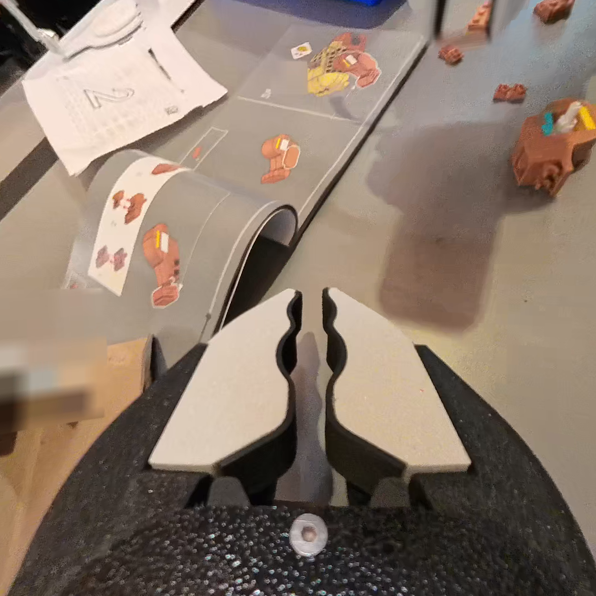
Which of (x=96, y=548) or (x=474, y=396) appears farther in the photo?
(x=474, y=396)

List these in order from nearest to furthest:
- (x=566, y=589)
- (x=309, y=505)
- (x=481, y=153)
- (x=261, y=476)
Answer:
(x=566, y=589) → (x=261, y=476) → (x=309, y=505) → (x=481, y=153)

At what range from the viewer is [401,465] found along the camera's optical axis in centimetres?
6.0

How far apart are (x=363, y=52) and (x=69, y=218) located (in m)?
0.264

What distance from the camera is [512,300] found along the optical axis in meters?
0.144

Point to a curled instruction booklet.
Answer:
(304, 113)

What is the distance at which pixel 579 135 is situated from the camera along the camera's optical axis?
152 mm

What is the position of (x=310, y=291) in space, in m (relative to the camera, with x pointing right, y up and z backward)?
(0.008, 0.003, -0.178)

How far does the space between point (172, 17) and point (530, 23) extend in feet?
1.121

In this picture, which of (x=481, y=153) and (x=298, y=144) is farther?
(x=298, y=144)

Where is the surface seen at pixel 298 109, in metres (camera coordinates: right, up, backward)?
(0.002, 0.136, -0.244)

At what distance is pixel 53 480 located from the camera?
0.551 feet

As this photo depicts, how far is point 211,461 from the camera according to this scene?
0.202 ft

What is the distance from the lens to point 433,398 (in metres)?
0.074

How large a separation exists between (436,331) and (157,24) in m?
0.388

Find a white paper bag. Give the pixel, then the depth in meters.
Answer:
(116, 100), 0.304 meters

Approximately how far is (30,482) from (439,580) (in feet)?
0.715

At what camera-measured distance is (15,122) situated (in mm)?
373

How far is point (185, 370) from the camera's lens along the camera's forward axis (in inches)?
3.35
